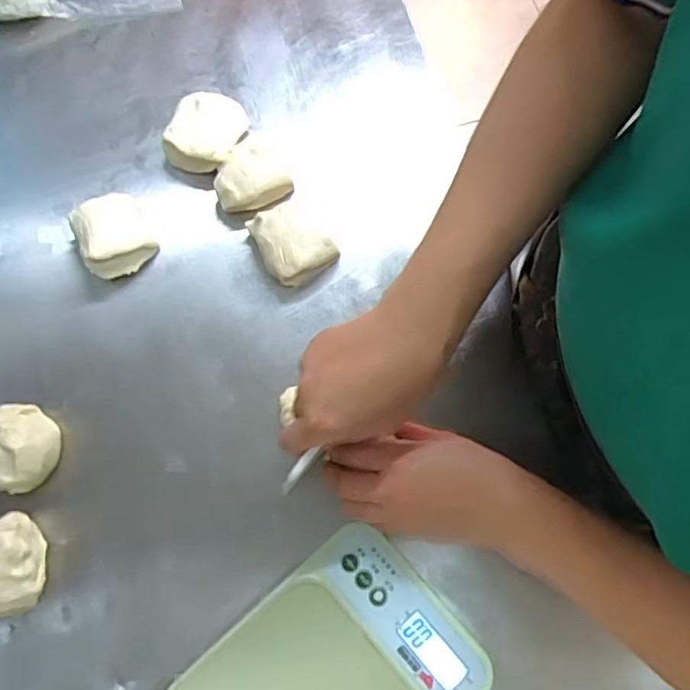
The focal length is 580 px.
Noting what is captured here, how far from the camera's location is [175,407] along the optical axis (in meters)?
0.47

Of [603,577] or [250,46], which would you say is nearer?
[603,577]

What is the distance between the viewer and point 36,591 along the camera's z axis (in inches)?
16.39

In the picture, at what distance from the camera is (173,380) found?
469 mm

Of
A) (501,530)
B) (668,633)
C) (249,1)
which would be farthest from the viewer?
(249,1)

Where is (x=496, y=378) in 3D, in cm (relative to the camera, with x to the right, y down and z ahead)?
(12.5, 2.7, 47.7)

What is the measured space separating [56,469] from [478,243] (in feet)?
1.20

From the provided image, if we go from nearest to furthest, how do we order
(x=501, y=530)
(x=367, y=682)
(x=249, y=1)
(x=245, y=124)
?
(x=501, y=530) → (x=367, y=682) → (x=245, y=124) → (x=249, y=1)

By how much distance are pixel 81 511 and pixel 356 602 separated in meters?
0.22

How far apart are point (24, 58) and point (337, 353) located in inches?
19.29

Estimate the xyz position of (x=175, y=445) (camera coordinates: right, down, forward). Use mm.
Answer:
(-136, 80, 465)

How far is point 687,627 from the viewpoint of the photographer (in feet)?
0.96

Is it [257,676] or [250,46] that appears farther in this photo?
[250,46]

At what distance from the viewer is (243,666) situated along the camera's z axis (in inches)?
15.37

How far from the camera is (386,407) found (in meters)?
0.34

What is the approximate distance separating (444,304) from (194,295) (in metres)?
0.24

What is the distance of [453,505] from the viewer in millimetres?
370

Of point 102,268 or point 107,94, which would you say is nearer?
point 102,268

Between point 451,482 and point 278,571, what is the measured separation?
0.16m

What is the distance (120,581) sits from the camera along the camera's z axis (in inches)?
17.29

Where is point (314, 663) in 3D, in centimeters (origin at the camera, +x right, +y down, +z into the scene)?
(-2.1, 21.7, 39.6)

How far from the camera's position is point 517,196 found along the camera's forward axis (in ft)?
1.03

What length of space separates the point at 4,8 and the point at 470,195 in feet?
1.70
